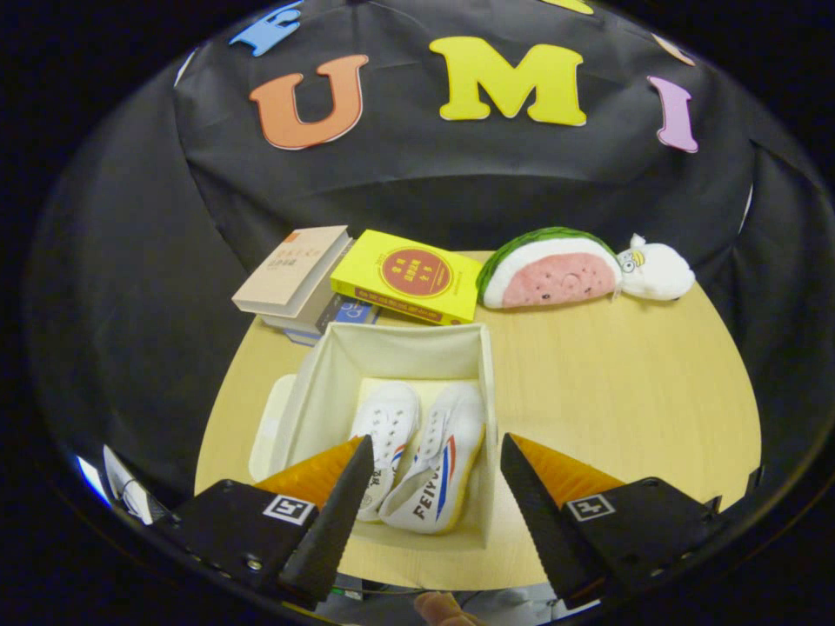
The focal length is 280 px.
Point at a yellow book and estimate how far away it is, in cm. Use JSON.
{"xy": [403, 275], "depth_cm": 46.1}
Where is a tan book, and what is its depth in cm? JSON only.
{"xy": [275, 292], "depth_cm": 41.3}
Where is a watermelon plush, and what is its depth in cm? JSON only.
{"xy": [553, 268], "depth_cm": 43.2}
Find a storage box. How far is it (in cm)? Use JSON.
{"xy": [364, 355], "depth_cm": 34.1}
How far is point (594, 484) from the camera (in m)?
0.08
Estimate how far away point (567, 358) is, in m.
0.43
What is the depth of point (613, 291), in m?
0.50
